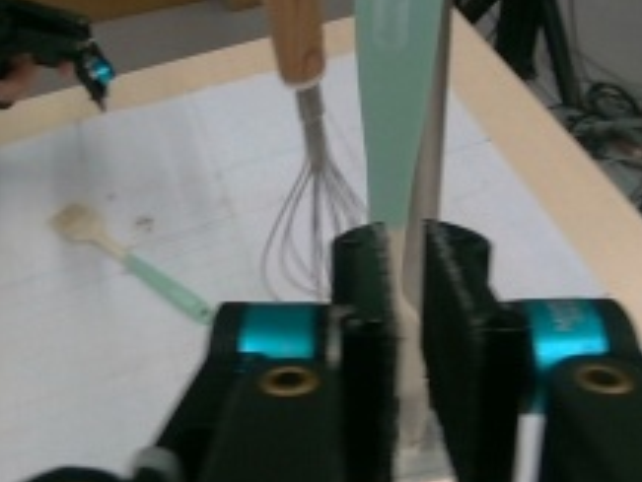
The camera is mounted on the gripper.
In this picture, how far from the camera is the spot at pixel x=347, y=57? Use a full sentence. The spot at pixel x=347, y=57 appears at a camera distance of 726mm.
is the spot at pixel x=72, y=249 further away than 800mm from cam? No
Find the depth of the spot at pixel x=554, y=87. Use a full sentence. The spot at pixel x=554, y=87 appears at a camera distance of 1626mm.
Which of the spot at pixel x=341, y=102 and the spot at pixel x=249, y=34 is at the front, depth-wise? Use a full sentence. Between the spot at pixel x=341, y=102 and the spot at pixel x=249, y=34, the one more in the foreground is the spot at pixel x=341, y=102.
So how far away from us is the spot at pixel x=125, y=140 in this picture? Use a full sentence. The spot at pixel x=125, y=140 appears at a camera distance of 666mm.
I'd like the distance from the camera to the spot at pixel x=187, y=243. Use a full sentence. From the look of it, the spot at pixel x=187, y=243 is 566mm from the camera.
